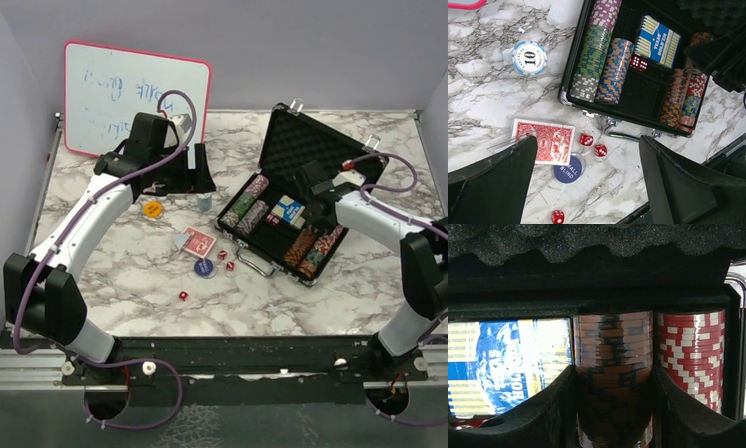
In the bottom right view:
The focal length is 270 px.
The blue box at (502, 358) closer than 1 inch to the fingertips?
No
